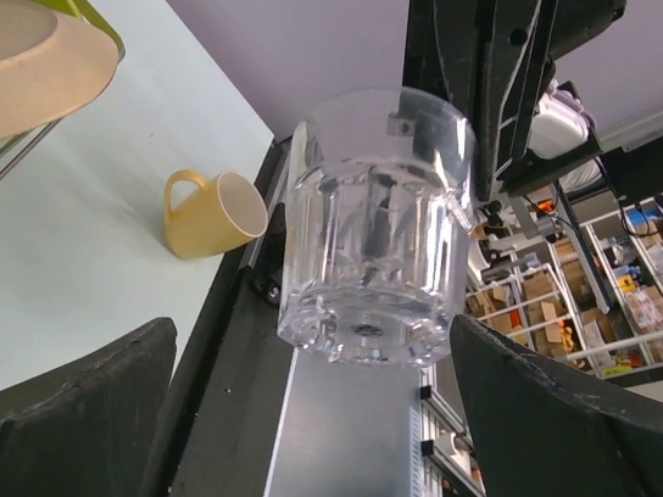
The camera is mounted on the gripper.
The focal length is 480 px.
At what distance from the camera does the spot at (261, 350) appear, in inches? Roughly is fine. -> Roughly 24 in from the viewpoint.
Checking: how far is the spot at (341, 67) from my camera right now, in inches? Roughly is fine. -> Looks like 33 in.
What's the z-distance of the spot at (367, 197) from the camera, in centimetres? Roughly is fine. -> About 16 cm from the camera.
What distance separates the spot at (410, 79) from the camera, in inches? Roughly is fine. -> 11 in, roughly.
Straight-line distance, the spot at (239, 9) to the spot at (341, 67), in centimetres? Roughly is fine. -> Around 19 cm, point to point.
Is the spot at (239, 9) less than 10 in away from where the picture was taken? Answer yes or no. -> no
